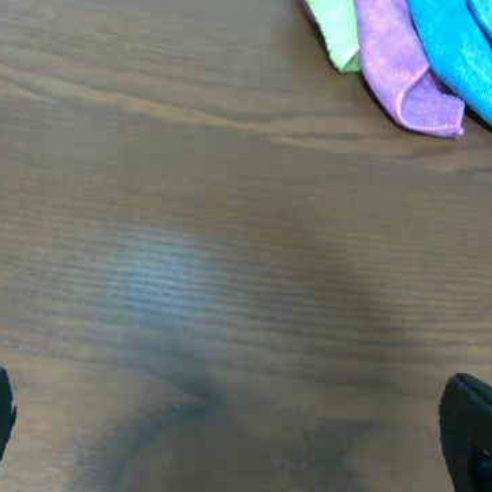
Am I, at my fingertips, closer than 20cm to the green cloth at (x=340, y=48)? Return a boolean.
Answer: false
